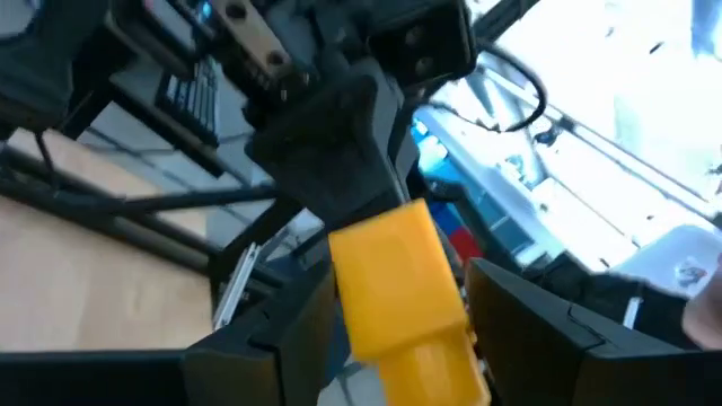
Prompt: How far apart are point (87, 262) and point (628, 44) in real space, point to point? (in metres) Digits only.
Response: 3.620

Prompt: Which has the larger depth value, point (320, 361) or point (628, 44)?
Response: point (628, 44)

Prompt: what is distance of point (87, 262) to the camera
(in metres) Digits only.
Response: 0.471

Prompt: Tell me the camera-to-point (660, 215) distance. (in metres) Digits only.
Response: 4.038

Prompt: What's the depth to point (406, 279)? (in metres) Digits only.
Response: 0.100

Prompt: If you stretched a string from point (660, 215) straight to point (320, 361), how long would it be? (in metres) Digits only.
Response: 5.164

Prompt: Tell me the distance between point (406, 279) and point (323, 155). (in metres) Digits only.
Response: 0.067

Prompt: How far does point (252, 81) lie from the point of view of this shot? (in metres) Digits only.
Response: 0.137

